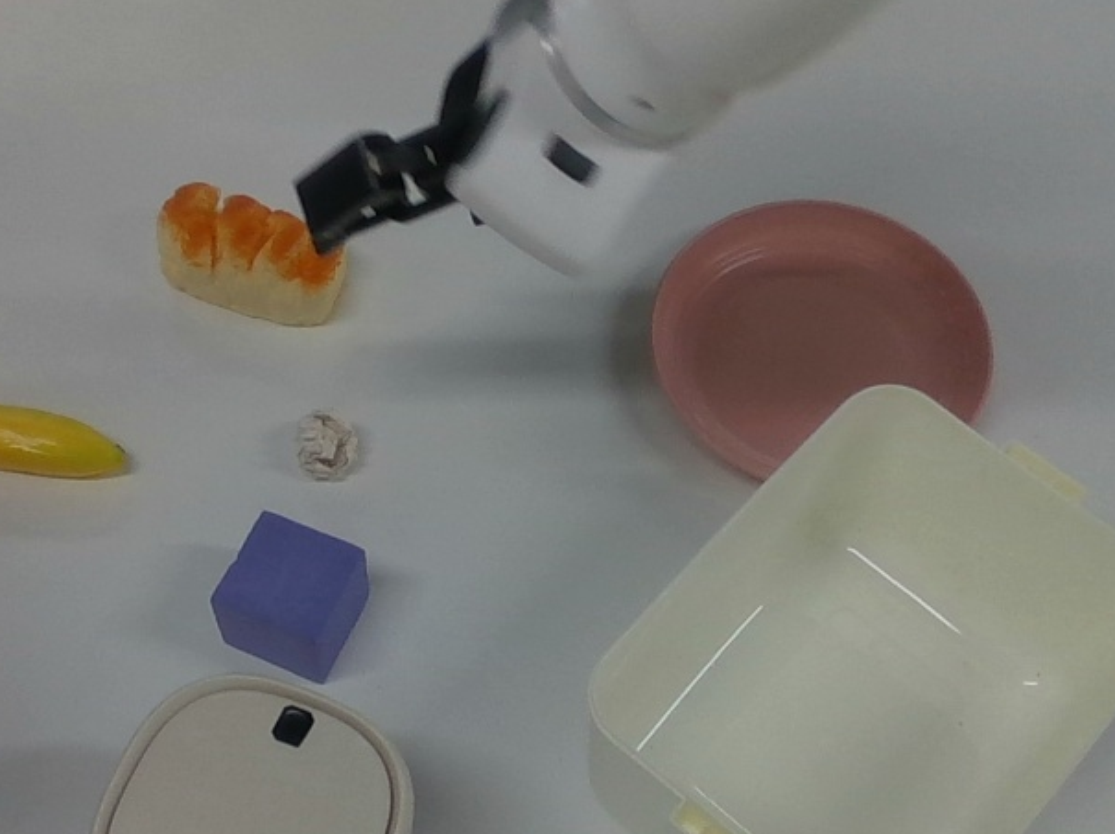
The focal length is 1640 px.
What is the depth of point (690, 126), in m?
0.63
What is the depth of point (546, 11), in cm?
61.9
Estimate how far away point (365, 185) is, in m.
0.70
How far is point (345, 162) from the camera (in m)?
0.71
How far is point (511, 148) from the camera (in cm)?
61.7
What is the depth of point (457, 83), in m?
0.69
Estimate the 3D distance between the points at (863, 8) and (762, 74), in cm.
4.6
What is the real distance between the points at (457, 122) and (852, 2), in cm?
19.8
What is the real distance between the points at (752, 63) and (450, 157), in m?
0.17
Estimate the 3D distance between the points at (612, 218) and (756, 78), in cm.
7.7
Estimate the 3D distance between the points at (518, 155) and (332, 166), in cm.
13.0
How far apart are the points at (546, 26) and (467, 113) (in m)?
0.07
